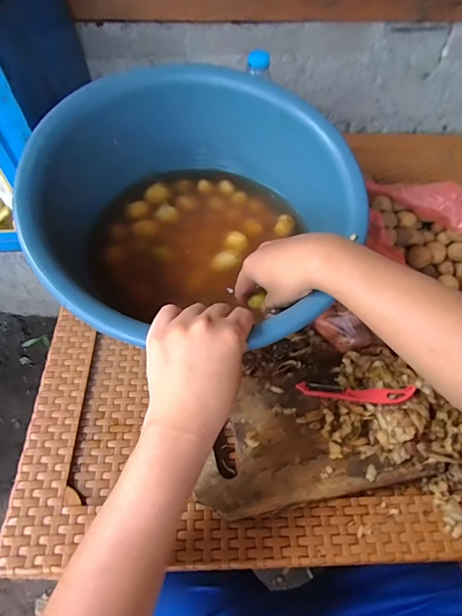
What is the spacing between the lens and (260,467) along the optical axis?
0.44 meters

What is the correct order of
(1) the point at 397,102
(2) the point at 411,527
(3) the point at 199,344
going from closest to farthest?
(3) the point at 199,344, (2) the point at 411,527, (1) the point at 397,102

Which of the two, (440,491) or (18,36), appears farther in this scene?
(18,36)

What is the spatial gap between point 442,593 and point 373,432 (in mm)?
214

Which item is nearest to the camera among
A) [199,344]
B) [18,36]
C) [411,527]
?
[199,344]

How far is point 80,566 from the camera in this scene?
0.31 meters

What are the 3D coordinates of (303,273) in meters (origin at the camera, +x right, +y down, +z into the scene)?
(0.071, -0.034, 0.383)

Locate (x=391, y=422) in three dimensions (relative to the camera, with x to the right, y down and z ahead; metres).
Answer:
(0.188, 0.134, 0.457)

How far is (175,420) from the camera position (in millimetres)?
330

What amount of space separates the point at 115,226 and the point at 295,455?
399mm

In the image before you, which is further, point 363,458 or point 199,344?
point 363,458

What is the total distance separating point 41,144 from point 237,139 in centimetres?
27.6

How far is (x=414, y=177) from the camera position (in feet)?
2.62

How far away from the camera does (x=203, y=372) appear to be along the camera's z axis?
13.22 inches

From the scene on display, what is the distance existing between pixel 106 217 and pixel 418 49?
712mm

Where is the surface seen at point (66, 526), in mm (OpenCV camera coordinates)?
(-175, 234, 419)

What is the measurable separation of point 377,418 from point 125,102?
0.52 meters

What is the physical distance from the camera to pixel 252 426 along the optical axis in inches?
18.35

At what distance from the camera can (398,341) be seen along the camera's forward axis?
14.03 inches

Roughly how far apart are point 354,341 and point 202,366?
0.27m

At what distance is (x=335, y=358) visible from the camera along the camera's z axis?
0.55 metres

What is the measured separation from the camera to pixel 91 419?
490 millimetres

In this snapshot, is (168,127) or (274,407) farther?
(168,127)
